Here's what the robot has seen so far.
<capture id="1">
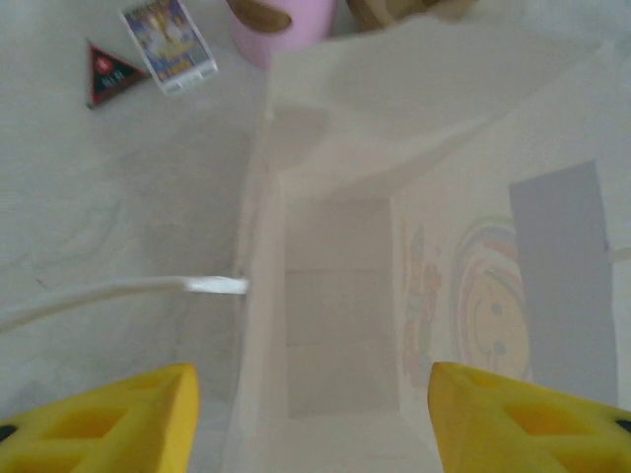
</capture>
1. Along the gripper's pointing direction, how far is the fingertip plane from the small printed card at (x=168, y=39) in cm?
35.0 centimetres
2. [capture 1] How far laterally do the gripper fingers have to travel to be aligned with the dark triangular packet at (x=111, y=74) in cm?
Left by 19.4 centimetres
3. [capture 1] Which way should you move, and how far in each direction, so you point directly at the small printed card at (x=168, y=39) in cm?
Left by 13.7 centimetres, up by 8.2 centimetres
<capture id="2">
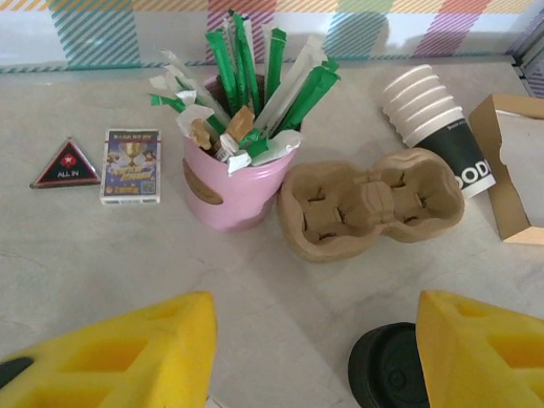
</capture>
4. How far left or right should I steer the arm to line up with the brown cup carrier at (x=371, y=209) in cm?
Right by 6.4 centimetres
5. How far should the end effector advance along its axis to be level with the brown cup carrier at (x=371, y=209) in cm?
31.2 centimetres
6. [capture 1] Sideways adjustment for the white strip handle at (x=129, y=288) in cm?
Left by 17.3 centimetres
